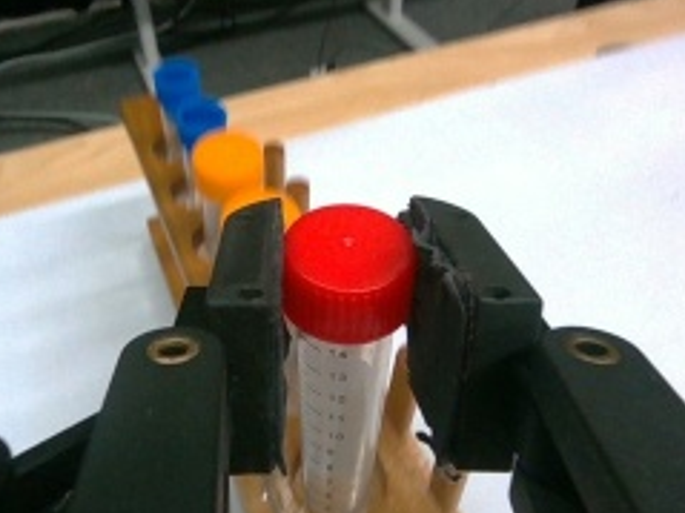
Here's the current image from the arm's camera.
[request] Who is nearer to the camera, the spot at column 133, row 90 or the red cap at column 345, row 276?
A: the red cap at column 345, row 276
B: the spot at column 133, row 90
[reply] A: the red cap at column 345, row 276
[request] what depth is the spot at column 305, row 167 at
A: 783 millimetres
B: 381 millimetres
[reply] B: 381 millimetres
[request] Pick the nearer of the spot at column 445, row 288 and the spot at column 683, row 213.
A: the spot at column 683, row 213
B: the spot at column 445, row 288
[reply] B: the spot at column 445, row 288
[request] Compared with the spot at column 116, row 331, is the spot at column 262, row 1 farther from the camera?
A: No
B: Yes
[reply] B: Yes
[request] How far is the spot at column 345, row 179 from me, looking through this camera?
A: 578 millimetres
B: 372 millimetres
C: 155 millimetres
D: 240 millimetres
[reply] B: 372 millimetres
